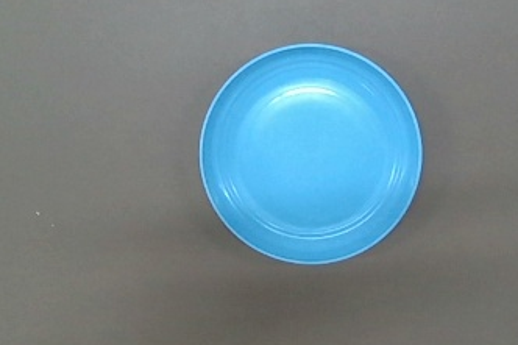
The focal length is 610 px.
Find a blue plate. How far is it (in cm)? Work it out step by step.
Pixel: (309, 138)
Edges: (200, 153), (422, 153)
Span in the image = 422 - 200 = 222 px
Actual span ~ 19.7 cm
Distance from the camera = focal length * actual span / span in the image = 610 * 19.7 / 222 = 54.1 cm
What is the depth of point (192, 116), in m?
0.561
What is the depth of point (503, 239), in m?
0.569
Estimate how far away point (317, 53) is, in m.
0.533
